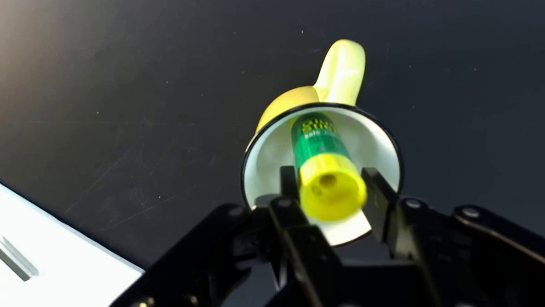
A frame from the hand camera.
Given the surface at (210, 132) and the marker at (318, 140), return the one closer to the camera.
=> the marker at (318, 140)
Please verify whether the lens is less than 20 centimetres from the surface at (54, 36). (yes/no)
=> no
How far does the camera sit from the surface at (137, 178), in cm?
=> 29.6 centimetres
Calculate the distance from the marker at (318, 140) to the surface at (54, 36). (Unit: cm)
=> 22.1 centimetres
